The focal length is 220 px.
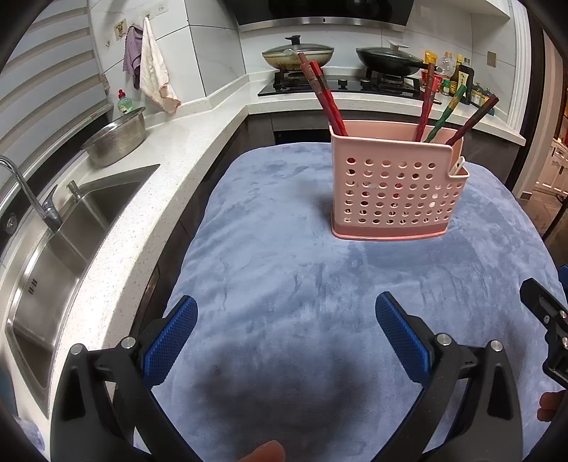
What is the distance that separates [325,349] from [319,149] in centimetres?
41.5

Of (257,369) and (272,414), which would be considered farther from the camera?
(257,369)

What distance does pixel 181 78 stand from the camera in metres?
0.580

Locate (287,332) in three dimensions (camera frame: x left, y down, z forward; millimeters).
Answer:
(-3, 107, 212)

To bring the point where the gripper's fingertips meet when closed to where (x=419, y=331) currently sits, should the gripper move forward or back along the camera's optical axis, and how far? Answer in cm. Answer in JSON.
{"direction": "back", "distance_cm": 6.1}

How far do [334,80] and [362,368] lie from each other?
1.064 m

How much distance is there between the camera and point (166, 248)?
317mm

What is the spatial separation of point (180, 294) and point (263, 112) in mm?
646

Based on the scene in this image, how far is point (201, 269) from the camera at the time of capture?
0.943ft

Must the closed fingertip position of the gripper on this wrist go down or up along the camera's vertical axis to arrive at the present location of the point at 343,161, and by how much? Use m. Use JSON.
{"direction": "up", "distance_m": 0.107}

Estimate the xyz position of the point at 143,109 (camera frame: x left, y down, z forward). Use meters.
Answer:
(0.468, -0.402, 0.534)

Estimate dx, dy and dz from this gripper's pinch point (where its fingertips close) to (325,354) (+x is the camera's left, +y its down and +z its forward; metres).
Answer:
(-0.041, 0.088, 0.060)

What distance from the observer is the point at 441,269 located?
22.8 centimetres

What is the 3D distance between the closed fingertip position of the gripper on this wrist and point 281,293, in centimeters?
12.1

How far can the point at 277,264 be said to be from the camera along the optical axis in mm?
275

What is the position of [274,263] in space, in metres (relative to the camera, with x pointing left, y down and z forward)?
(0.013, 0.042, 0.276)

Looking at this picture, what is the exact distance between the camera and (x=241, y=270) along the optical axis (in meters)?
0.276

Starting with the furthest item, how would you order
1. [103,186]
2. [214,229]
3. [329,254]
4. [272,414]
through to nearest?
[103,186], [214,229], [329,254], [272,414]

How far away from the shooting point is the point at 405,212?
246 mm

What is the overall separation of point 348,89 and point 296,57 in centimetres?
24.0

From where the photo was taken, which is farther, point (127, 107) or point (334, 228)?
point (127, 107)

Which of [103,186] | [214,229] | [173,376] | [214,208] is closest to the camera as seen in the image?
[173,376]

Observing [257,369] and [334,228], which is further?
[334,228]

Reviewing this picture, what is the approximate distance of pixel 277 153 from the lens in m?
0.483

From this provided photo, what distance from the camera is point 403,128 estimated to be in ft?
0.732

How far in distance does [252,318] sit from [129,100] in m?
0.937

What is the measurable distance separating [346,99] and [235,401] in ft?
2.598
